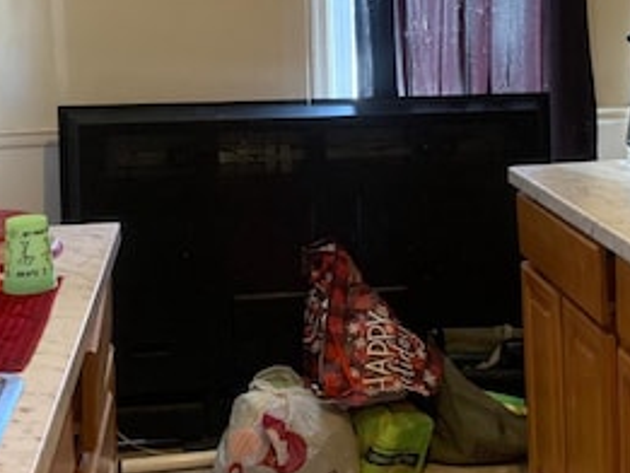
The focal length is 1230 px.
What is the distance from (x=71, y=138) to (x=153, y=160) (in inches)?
8.8

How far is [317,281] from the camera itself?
3.28 metres

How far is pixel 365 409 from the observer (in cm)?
317

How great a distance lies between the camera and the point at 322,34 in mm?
3540

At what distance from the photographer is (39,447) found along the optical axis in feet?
4.27

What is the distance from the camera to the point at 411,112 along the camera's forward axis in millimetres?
3381

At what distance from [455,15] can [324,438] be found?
4.13 feet

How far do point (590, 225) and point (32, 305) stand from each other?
1028mm

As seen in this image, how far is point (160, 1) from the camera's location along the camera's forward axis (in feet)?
11.4

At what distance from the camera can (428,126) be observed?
133 inches

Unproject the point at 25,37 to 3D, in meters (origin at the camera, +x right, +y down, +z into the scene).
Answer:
(-0.82, -0.56, 3.46)

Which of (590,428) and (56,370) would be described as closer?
(56,370)

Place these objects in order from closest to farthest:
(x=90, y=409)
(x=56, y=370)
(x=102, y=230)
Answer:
(x=56, y=370), (x=90, y=409), (x=102, y=230)

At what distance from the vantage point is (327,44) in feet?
11.6

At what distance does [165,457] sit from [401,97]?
1187 mm

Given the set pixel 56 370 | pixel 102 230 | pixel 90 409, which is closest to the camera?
pixel 56 370

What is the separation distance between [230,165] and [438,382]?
2.64ft

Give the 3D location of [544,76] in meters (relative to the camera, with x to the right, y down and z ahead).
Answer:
(0.67, -0.47, 3.57)

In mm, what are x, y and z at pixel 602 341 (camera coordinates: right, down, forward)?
(532, 193, 2284)

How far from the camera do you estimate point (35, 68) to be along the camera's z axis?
348 cm

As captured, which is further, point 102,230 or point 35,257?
point 102,230

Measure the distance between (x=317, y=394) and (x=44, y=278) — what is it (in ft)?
4.58

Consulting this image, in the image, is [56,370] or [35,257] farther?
[35,257]
